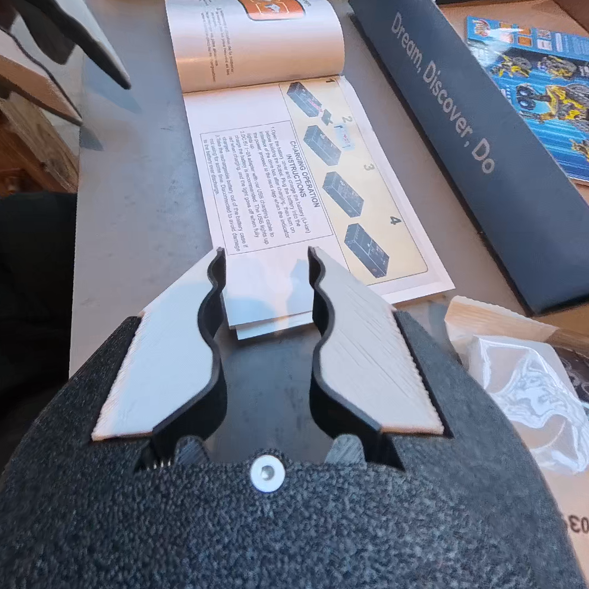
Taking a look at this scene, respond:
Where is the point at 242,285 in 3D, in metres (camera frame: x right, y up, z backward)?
(-0.031, 0.005, -0.170)

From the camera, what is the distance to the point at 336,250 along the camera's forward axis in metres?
0.19

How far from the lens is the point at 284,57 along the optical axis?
0.22 meters

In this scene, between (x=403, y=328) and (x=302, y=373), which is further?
(x=302, y=373)

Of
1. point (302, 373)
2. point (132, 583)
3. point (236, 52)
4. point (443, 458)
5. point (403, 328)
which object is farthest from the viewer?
point (236, 52)

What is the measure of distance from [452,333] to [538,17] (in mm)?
361

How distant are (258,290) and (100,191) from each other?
0.13m

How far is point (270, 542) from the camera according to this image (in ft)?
0.15

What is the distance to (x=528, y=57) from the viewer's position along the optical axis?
0.28 m

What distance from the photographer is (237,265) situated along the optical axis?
174 mm

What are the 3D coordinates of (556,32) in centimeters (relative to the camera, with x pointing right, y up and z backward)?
(24.2, 24.5, -29.1)

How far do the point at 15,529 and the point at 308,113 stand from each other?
0.26m

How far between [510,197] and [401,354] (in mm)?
152

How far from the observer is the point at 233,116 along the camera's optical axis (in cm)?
21.3

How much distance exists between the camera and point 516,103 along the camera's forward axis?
250 millimetres

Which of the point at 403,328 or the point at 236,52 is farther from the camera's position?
the point at 236,52

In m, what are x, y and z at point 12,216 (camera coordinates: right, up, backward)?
(-0.276, 0.076, -0.266)

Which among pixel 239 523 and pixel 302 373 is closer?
pixel 239 523

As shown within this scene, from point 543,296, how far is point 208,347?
0.19 metres

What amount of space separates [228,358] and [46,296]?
20.8 cm

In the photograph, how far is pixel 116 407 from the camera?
6.4 centimetres

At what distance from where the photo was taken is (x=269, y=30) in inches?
8.33

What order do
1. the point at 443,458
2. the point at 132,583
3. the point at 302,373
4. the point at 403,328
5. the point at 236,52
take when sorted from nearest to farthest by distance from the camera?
the point at 132,583 < the point at 443,458 < the point at 403,328 < the point at 302,373 < the point at 236,52
